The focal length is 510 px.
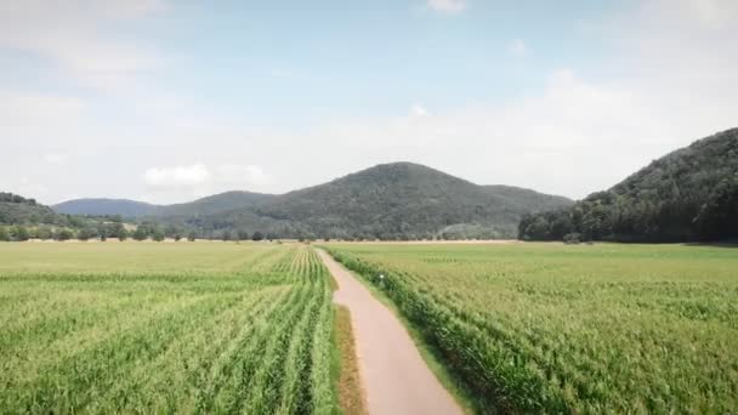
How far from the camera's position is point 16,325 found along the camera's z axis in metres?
20.6

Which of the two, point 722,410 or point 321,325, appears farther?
point 321,325

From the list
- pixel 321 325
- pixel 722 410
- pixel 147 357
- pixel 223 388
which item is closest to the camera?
pixel 722 410

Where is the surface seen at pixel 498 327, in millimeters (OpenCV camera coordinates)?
(4515, 4176, 17891)

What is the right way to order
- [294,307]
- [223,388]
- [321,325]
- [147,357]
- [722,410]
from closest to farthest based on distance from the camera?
1. [722,410]
2. [223,388]
3. [147,357]
4. [321,325]
5. [294,307]

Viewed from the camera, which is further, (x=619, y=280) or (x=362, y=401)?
(x=619, y=280)

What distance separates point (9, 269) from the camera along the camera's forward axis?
5031cm

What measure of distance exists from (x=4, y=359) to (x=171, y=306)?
36.4 feet

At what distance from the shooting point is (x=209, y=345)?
1742 centimetres

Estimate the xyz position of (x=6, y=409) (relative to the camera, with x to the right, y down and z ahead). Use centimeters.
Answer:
(-788, 439, 1113)

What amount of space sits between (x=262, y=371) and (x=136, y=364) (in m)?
3.84

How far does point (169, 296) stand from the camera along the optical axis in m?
31.5

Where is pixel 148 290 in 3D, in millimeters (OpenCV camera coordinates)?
(-15162, 5722, 35250)

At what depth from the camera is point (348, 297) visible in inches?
1414

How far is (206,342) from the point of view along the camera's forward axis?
1827cm

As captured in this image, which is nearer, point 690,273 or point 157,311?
point 157,311

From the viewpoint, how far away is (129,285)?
3900 centimetres

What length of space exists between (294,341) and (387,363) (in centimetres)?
357

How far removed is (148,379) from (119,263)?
2140 inches

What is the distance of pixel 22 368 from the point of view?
14.4 metres

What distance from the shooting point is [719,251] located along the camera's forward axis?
70.6 m

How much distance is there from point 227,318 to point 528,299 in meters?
14.5

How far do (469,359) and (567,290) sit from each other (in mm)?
15260
